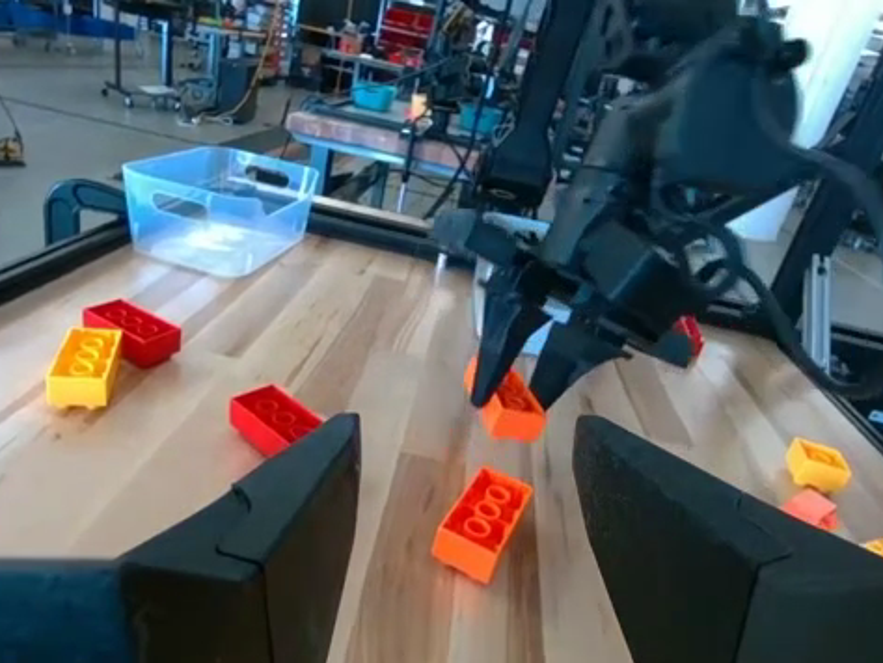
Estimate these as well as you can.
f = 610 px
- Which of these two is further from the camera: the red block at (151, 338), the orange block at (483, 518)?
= red block
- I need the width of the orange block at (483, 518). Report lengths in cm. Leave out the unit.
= 3.2
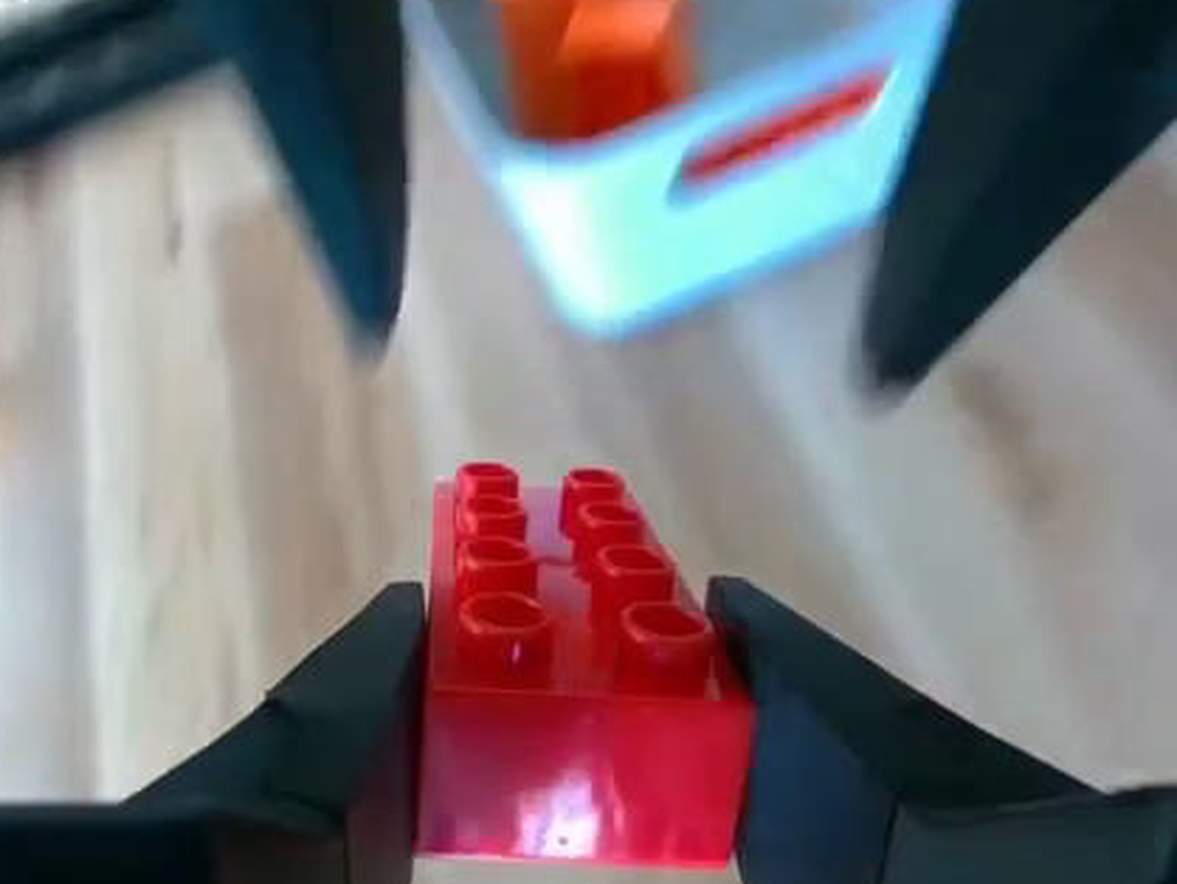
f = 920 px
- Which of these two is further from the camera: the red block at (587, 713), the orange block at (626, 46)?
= orange block
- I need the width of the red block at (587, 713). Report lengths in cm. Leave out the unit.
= 3.0
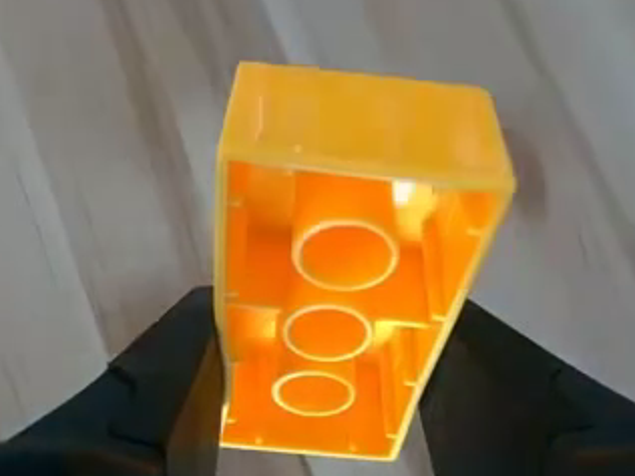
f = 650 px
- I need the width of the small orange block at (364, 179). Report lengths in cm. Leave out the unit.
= 3.0
